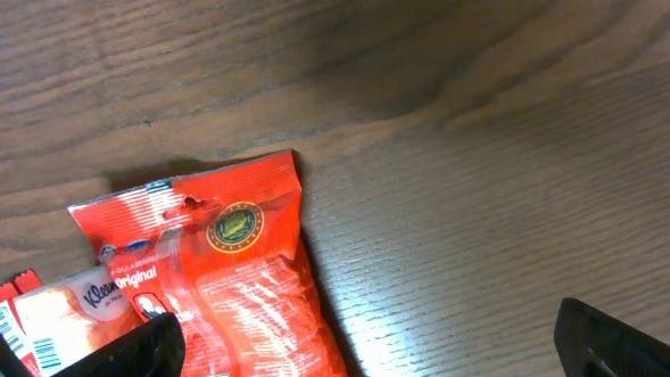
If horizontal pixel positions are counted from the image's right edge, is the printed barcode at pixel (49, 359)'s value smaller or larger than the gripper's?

Larger

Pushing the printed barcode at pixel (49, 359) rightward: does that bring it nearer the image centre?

Yes

